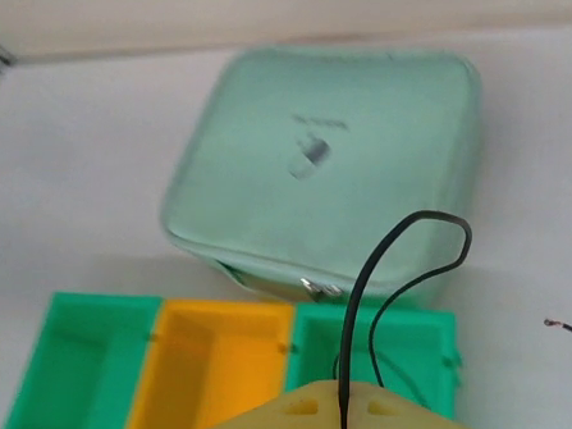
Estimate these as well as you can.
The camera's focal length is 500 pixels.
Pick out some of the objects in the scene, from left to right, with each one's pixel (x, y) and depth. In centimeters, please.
- mint green zippered case: [298, 161]; 43.3 cm
- green plastic bin: [419, 360]; 41.5 cm

